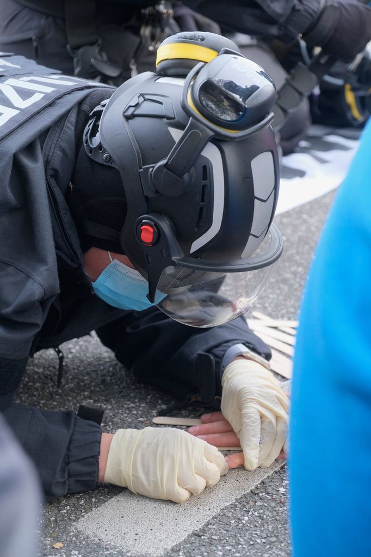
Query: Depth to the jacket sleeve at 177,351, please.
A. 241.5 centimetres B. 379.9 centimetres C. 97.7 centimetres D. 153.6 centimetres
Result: D
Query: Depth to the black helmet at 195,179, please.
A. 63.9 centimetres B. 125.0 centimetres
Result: B
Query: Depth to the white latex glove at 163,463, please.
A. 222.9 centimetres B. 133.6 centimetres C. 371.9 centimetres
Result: B
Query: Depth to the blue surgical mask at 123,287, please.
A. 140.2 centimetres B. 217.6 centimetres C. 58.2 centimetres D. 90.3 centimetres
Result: A
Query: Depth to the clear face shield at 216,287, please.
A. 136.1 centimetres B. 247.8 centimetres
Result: A
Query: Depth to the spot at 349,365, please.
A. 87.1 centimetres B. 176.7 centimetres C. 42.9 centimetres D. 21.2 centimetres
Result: A
